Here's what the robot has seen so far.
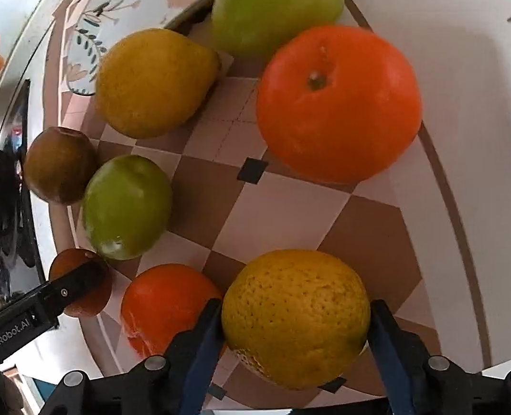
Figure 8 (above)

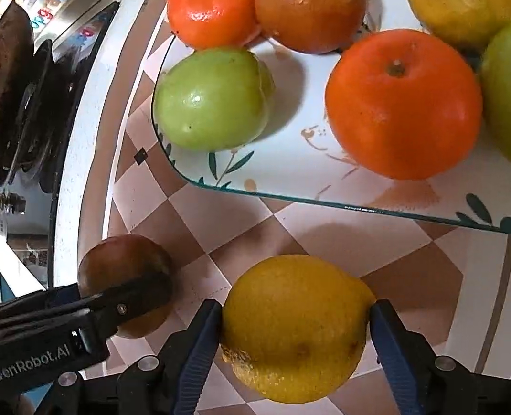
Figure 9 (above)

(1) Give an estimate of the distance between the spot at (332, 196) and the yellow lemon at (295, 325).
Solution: 55 mm.
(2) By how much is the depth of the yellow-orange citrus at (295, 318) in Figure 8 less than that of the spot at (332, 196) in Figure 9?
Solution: 29 mm.
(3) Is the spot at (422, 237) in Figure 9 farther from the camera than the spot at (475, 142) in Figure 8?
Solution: Yes.
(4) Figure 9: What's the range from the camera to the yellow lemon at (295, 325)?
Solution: 88 mm.
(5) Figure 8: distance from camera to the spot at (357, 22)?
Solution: 120 mm.
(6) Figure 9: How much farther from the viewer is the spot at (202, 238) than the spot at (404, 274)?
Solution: 60 mm.
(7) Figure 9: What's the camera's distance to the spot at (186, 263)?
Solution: 188 mm.
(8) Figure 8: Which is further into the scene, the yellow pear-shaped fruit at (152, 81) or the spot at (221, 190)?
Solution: The spot at (221, 190).
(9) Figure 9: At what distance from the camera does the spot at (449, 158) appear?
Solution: 84 mm.
